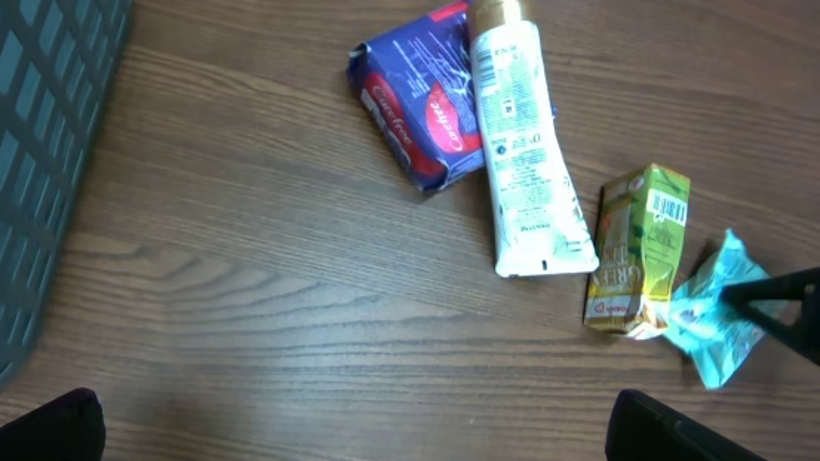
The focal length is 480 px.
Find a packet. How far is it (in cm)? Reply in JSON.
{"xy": [644, 214], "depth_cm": 37.5}
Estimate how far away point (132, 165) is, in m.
0.37
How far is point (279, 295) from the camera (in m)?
0.36
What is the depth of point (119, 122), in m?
0.38
